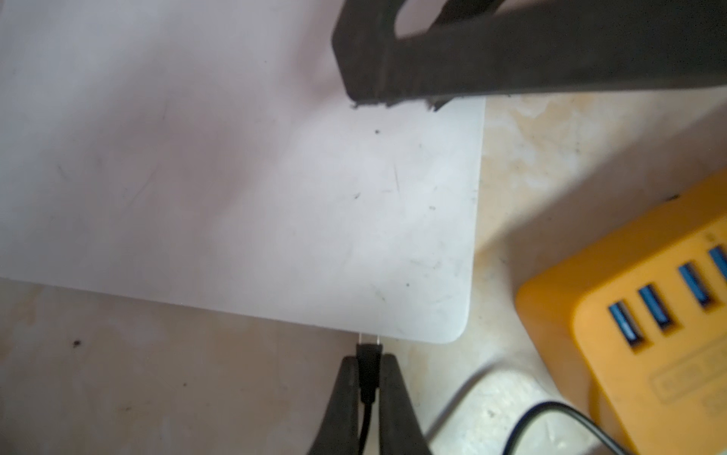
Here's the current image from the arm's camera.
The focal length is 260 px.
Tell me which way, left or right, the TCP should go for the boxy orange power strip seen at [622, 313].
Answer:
right
